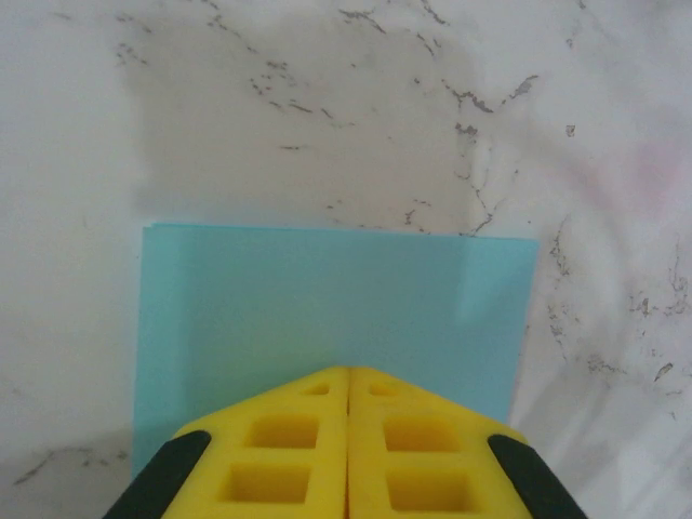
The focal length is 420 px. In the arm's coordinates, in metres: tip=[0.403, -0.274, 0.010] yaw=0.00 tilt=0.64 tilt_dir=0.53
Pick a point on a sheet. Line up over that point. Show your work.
Sheet: pixel (324, 303)
Going straight down, the gripper lands at: (348, 389)
Gap right in the image: about -0.007 m
Gap up in the image: about 0.022 m
Image right, in the arm's axes = (cos(yaw), sin(yaw)) = (cos(0.00), sin(0.00)) = (1.000, 0.000)
Image up, in the arm's axes = (-sin(yaw), cos(yaw)) = (0.000, 1.000)
Move = gap right * image right + gap up * image up = -0.007 * (1.000, 0.000) + 0.022 * (0.000, 1.000) = (-0.007, 0.022) m
New position = tip + move = (0.403, -0.274) + (-0.007, 0.022) = (0.396, -0.252) m
Length of the move = sqrt((-0.007)^2 + 0.022^2) = 0.023 m
Lined up already (within 0.02 m)? 0.023 >= 0.02, so no
